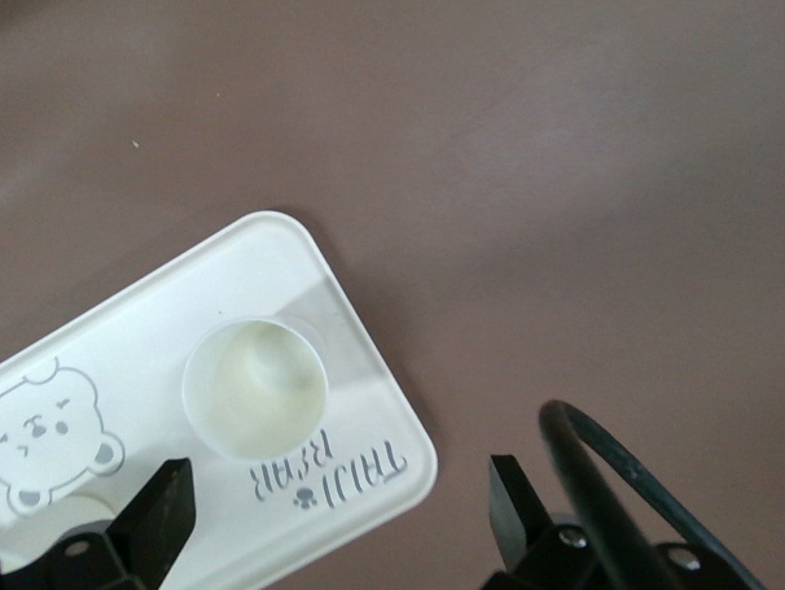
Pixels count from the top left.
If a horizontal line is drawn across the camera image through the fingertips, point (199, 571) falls below it.
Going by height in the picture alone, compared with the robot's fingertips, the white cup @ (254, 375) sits higher.
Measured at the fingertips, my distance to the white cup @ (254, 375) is 0.19 m.
